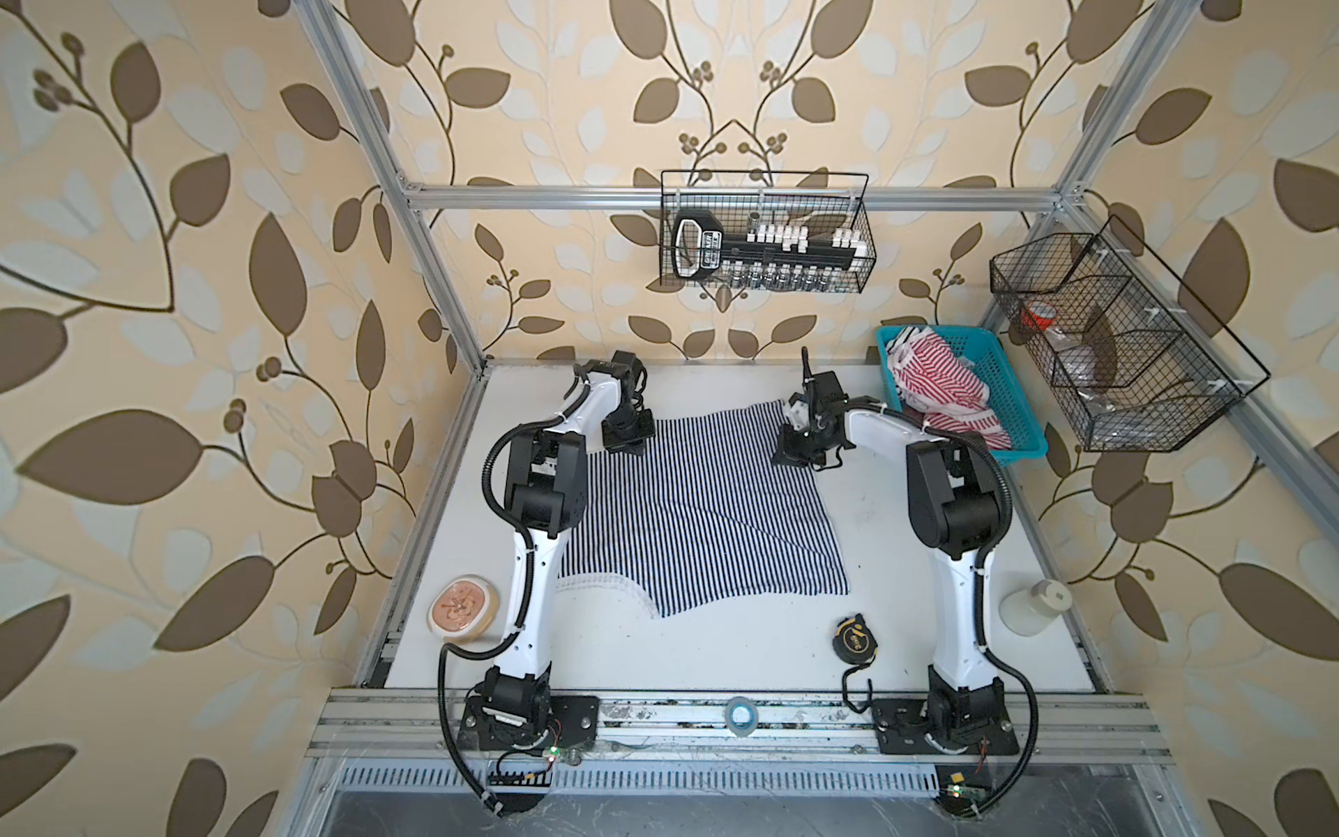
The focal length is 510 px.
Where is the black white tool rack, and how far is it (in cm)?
(763, 257), 85.8 cm
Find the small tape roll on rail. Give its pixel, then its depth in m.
(743, 716), 0.765 m
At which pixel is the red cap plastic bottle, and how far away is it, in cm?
(1035, 312), 89.5 cm
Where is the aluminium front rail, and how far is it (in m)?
(663, 726), 0.767 m
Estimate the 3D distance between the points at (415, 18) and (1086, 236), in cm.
108.5
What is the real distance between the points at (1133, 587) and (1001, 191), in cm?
69.9
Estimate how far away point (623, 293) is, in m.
1.111
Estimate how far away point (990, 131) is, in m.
0.857
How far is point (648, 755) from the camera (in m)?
0.734
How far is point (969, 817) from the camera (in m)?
0.693
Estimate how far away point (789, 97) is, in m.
0.824
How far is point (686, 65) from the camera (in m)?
0.789
